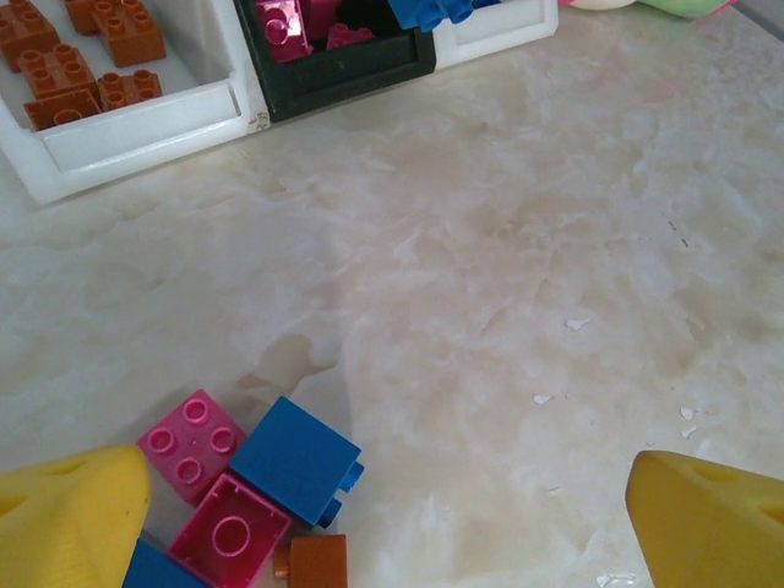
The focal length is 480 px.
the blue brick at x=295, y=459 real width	1.5 inches
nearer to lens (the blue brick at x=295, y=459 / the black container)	The blue brick
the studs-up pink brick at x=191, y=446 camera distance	7.3 inches
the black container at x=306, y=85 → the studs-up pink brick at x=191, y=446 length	7.9 inches
